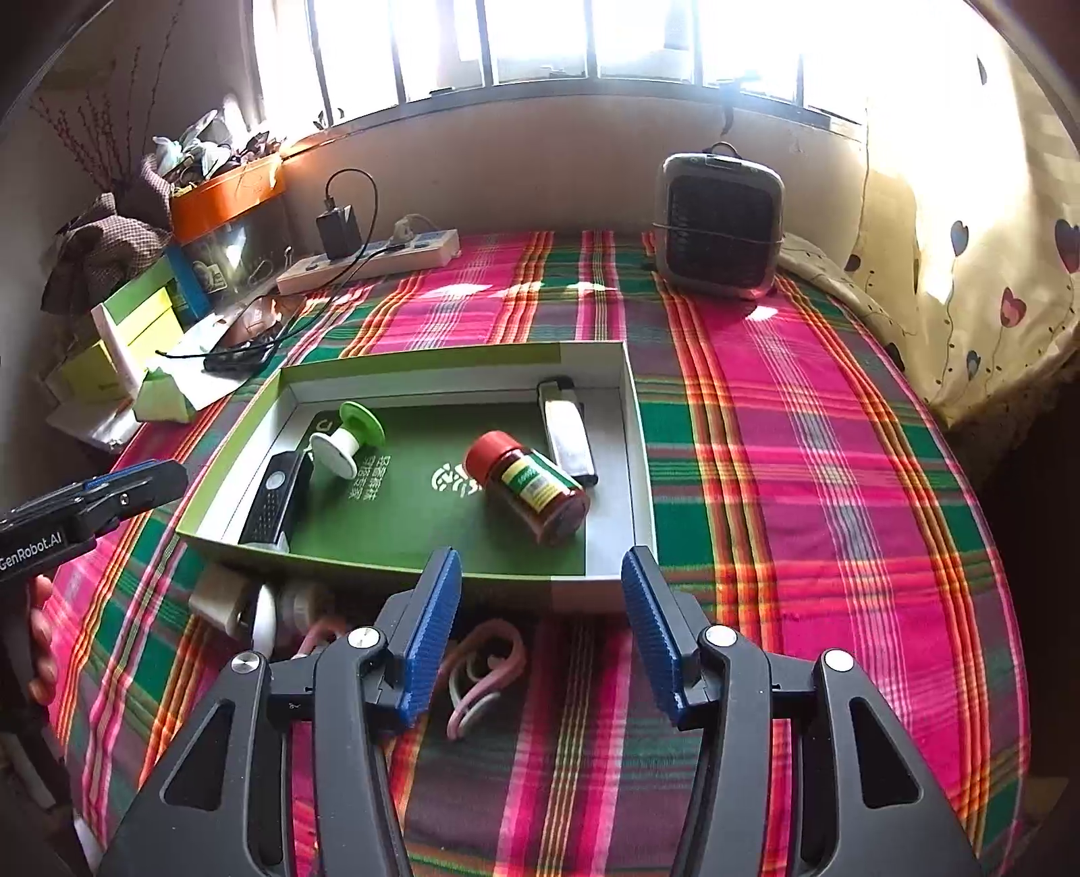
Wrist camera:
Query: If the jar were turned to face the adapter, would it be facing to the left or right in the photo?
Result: left
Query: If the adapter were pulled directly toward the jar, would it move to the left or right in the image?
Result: right
